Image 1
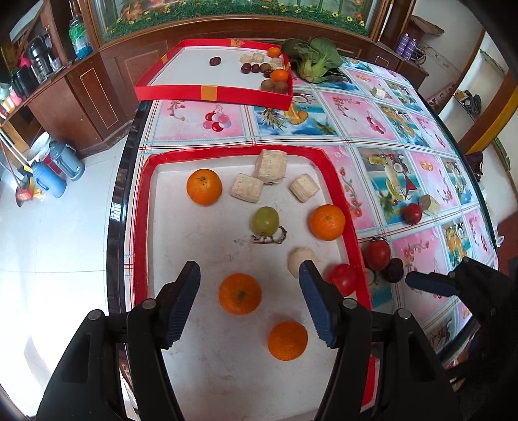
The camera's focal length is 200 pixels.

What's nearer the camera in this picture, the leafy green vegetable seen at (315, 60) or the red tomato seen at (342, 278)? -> red tomato
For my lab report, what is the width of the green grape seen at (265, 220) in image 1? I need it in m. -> 0.027
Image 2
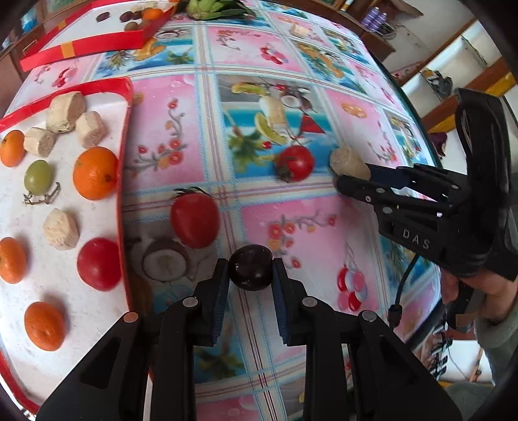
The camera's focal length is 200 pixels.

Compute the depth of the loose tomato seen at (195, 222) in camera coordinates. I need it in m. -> 0.111
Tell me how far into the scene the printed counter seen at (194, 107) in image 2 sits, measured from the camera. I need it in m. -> 0.159
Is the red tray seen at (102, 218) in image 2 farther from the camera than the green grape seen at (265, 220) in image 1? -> No
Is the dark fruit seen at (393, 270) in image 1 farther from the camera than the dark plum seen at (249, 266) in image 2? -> Yes
